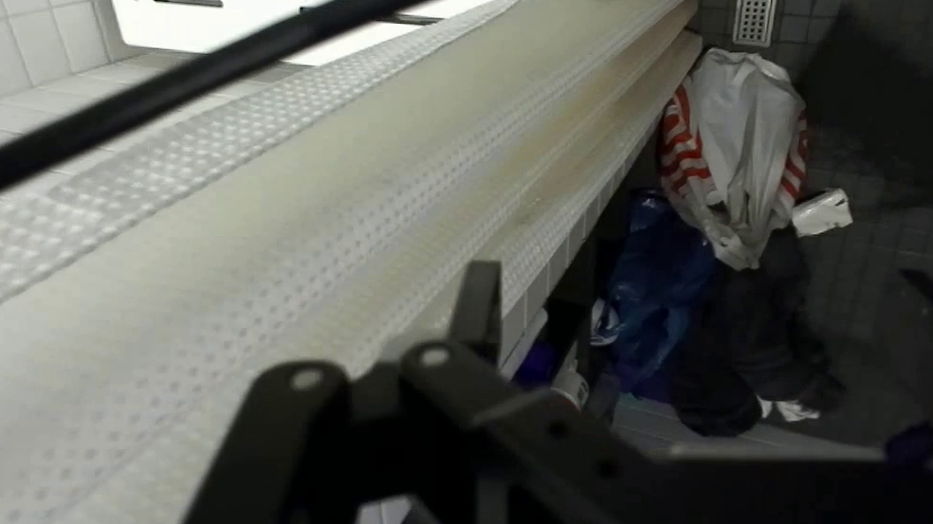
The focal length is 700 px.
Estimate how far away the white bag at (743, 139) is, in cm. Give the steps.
Physical span ≈ 39.3 cm
Edges: (687, 220), (788, 77)
Span in the image = √((788 - 687)² + (220 - 77)²) = 175 px
Depth = focal length · physical span / span in the image = 700 · 39.3 / 175 = 157.2 cm
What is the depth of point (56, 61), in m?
1.25
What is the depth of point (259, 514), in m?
0.08
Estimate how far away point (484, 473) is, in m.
0.09
